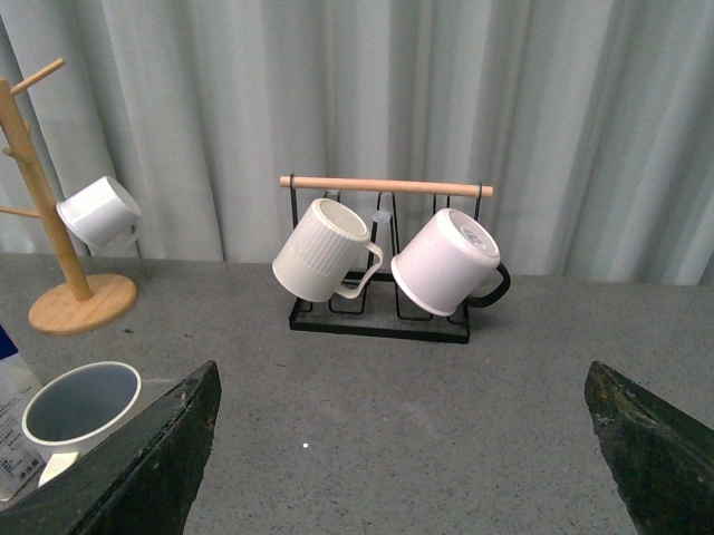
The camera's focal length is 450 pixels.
By how much should the gripper move forward to bring its tips level with the cup at (326, 244)?
352 mm
Is the cup at (326, 244) right of the gripper or left of it?
left
